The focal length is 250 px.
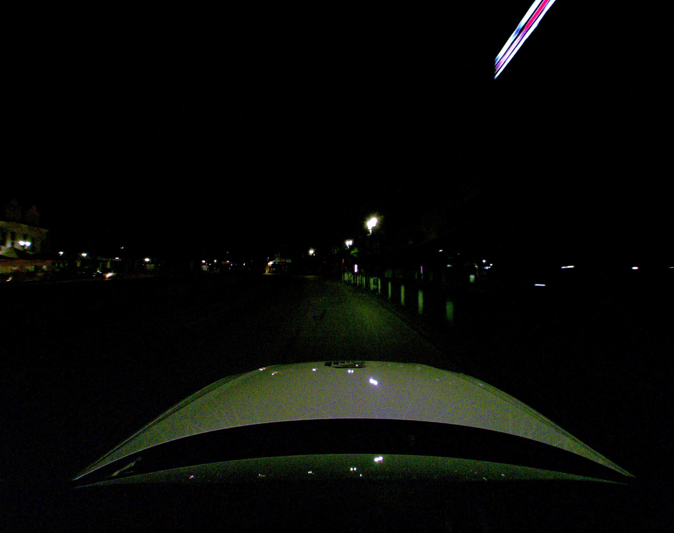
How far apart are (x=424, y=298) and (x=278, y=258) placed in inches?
2497

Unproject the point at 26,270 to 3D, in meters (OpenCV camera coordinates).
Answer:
(-31.80, 0.56, 25.42)

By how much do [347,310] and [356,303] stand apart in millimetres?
1646

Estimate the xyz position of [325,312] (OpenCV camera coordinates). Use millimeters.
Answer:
(-579, 1634, 8809)

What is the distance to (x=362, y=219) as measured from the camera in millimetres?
33336

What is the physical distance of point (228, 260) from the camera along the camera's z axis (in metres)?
66.2

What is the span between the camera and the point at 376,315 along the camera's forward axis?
8.04 metres

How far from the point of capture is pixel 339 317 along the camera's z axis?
25.7ft

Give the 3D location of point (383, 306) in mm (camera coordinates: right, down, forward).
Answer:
(1641, 1619, 9898)

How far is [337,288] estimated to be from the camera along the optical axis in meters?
18.7

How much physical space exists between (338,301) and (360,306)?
1.77 meters

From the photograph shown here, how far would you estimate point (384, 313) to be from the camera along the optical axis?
8.56 metres

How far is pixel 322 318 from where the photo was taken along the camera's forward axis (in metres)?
7.83

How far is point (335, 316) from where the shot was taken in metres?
8.17

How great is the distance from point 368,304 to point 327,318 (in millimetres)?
3166

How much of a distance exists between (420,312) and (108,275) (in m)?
64.4

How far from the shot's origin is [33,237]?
36505 mm
